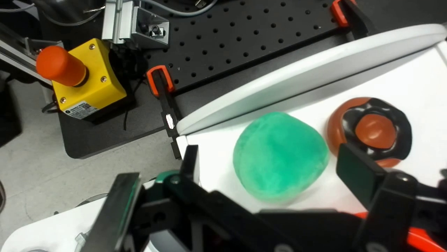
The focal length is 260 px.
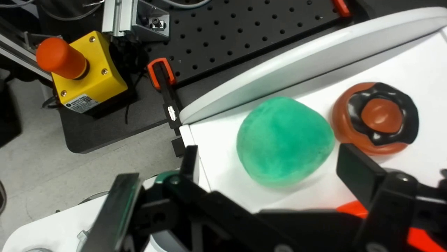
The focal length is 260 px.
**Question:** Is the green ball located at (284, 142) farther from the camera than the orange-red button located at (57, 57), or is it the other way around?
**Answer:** The orange-red button.

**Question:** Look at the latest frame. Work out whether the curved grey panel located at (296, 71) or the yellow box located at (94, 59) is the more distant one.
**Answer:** The yellow box is further away.

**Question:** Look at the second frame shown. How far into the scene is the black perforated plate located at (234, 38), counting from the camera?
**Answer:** Around 35.1 centimetres.

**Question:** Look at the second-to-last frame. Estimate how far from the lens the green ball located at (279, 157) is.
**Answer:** I'd estimate 16.4 centimetres.

